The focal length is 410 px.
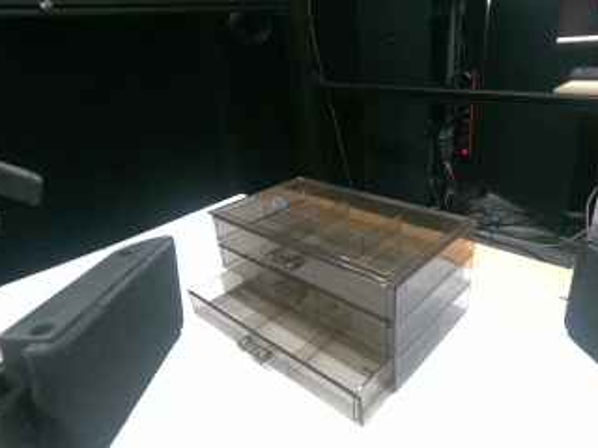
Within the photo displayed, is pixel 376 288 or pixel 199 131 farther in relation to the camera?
pixel 199 131

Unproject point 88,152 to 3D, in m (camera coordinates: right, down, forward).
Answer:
(-0.536, -0.185, 1.076)

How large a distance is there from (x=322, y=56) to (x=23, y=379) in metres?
1.508

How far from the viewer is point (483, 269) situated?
472mm

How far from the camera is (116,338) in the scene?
0.066 meters

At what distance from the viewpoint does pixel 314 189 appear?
1.592ft

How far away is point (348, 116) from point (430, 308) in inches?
47.75

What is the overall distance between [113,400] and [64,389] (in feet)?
0.037

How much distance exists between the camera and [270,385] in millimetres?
343

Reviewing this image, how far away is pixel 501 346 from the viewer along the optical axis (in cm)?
35.5

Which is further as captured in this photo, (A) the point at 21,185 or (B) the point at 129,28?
(B) the point at 129,28

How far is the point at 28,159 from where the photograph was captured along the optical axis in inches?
39.10

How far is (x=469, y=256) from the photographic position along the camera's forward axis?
367 millimetres

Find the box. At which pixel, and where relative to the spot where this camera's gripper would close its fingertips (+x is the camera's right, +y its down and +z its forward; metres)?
(333, 280), offset (0.012, 0.039, 0.213)

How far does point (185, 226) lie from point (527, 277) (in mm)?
492

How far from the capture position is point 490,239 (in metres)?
1.813

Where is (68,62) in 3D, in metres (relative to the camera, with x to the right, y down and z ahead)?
(-0.546, -0.385, 1.000)

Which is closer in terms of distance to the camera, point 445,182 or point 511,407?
point 511,407
